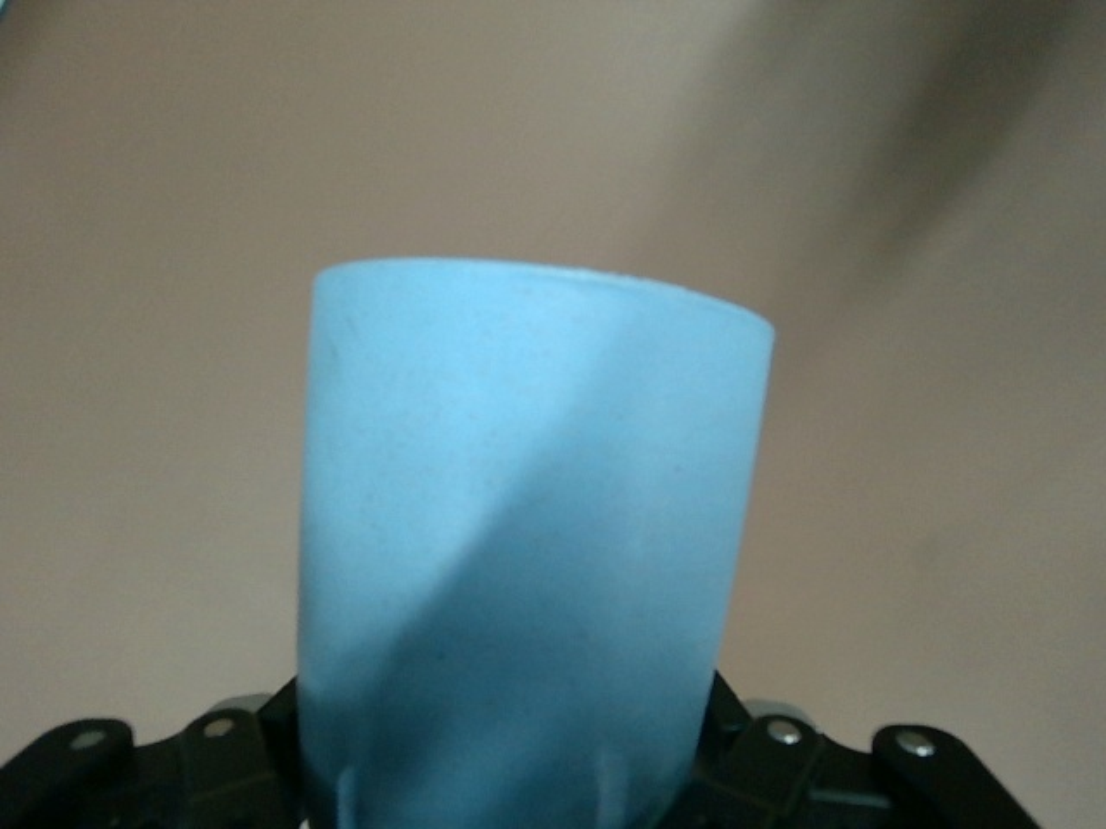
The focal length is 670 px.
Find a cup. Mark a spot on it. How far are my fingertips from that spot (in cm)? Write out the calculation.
Where the fingertips would meet: pixel (516, 675), depth ~ 16.4 cm
Cup: pixel (531, 441), depth ~ 8.8 cm
Ahead = object depth - fingertip depth = 8.8 - 16.4 = -7.6 cm
Right of the fingertips ~ 0.7 cm
Down from the fingertips ~ -6.0 cm
Straight-line distance = sqrt(ahead**2 + right**2 + down**2) = sqrt((-7.6)**2 + 0.7**2 + (-6.0)**2) = 9.7 cm
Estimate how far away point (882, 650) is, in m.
0.472
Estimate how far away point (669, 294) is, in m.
0.089
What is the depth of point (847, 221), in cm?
41.4
